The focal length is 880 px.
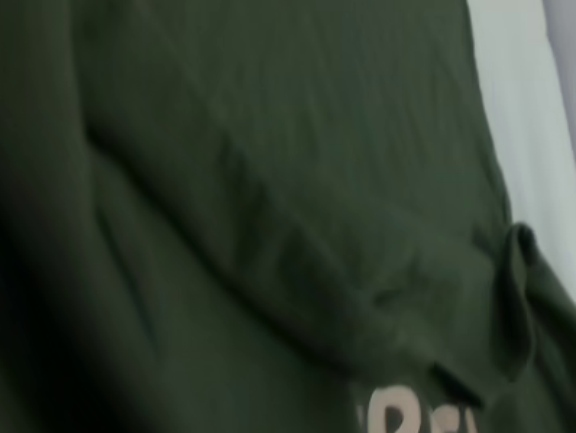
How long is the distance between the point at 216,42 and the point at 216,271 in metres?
0.09

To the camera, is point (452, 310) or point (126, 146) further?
point (452, 310)

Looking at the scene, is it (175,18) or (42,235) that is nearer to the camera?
(42,235)

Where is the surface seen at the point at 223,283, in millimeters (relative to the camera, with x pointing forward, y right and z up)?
(296, -22, -22)

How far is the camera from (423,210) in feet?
1.56

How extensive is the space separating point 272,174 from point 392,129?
150 mm

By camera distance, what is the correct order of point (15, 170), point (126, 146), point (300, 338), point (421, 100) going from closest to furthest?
point (15, 170) → point (126, 146) → point (300, 338) → point (421, 100)

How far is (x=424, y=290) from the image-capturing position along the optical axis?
442 millimetres

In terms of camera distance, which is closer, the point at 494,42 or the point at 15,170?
the point at 15,170

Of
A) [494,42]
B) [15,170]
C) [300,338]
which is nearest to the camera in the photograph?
[15,170]

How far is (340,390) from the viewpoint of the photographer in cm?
34.3

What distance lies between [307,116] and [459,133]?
0.22 meters

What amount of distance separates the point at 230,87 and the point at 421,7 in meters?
0.27

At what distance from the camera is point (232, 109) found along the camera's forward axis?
0.32 metres

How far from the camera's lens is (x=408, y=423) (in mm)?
399

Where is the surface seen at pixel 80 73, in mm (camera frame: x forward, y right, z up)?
(248, -58, 40)

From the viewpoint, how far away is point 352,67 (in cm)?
43.4

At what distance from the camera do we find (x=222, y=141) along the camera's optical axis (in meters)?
0.30

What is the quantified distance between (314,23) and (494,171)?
0.24m

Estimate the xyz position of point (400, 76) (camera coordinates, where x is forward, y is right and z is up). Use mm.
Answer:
(496, 61, 77)

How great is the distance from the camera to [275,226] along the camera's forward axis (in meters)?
0.32

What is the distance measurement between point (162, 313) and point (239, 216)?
0.193ft

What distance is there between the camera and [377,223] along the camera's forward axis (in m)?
0.41
